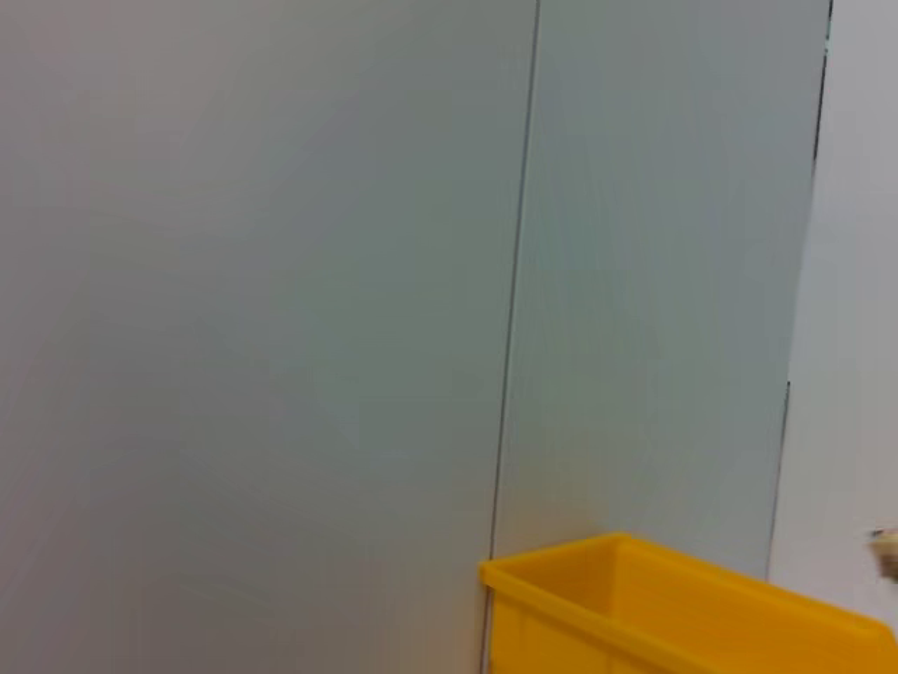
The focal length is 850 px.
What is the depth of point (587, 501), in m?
0.581
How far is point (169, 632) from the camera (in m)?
0.371
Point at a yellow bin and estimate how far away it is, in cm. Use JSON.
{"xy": [609, 604], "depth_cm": 58.7}
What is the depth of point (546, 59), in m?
0.497
